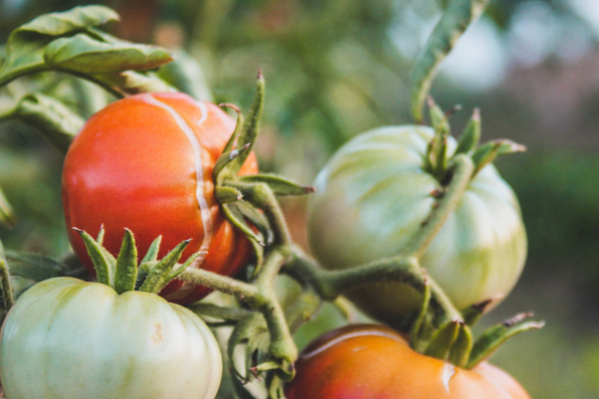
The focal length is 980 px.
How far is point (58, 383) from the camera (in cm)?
26.5
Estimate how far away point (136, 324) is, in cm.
26.8
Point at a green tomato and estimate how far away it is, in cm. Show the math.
Position in the image: (106, 367)
Endpoints: (1, 347), (217, 388)
Span in pixels = √((217 - 1)² + (388 - 347)²) = 220 px
True span ≈ 6.0 cm
Distance = focal length × true span / span in pixels = 980 × 6.0 / 220 = 26.7 cm
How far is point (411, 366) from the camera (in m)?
0.325
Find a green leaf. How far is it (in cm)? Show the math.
Position in the image: (101, 56)
Endpoints: (43, 53), (172, 59)
Span in pixels = √((172 - 43)² + (59 - 53)²) = 129 px
True span ≈ 4.1 cm
Distance = focal length × true span / span in pixels = 980 × 4.1 / 129 = 31.1 cm
